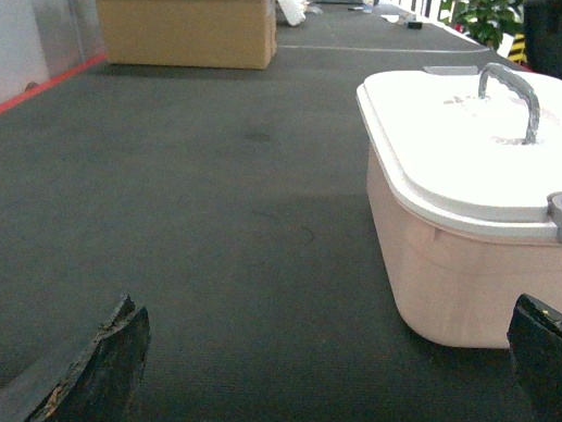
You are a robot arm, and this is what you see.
**Question:** The spot at (x=326, y=110) further away than the spot at (x=410, y=400)? Return a boolean.
**Answer:** True

**Question:** Not the pixel distance, the real one: how far is the spot at (x=326, y=110) from the spot at (x=340, y=253)? Use millimeters.
**Answer:** 504 millimetres.

**Question:** Need the closer of the spot at (x=195, y=188) and the spot at (x=487, y=270) to the camera.
**Answer:** The spot at (x=487, y=270).

**Question:** Give the depth of the spot at (x=20, y=206) relative to the camera. Use millimeters.
**Answer:** 568 millimetres.

**Question:** Need depth of the spot at (x=217, y=355) from the camera. Use millimeters.
**Answer:** 369 millimetres.

